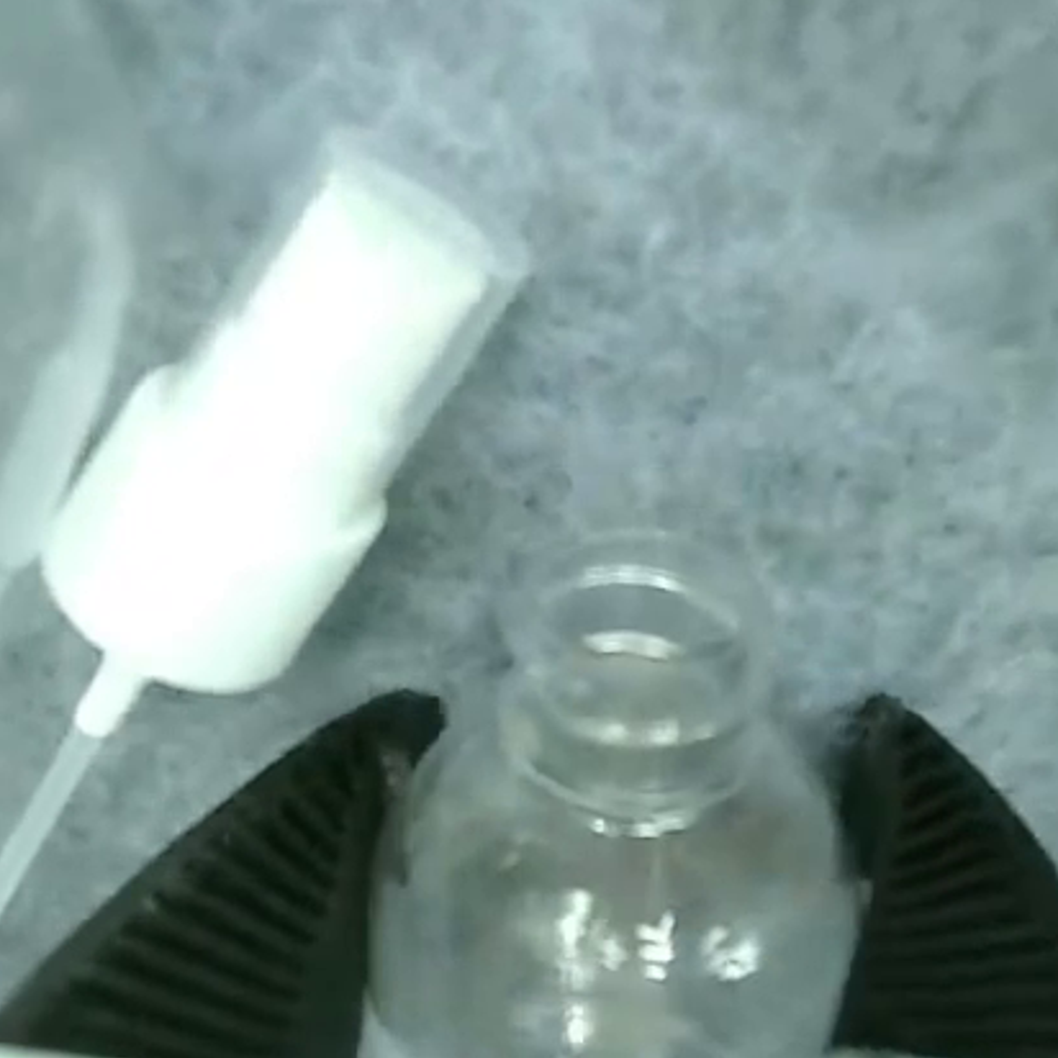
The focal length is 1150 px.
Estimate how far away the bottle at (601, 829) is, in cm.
10.4
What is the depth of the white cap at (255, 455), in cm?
8.7
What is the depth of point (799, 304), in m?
0.095
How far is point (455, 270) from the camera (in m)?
0.087
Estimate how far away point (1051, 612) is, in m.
0.109
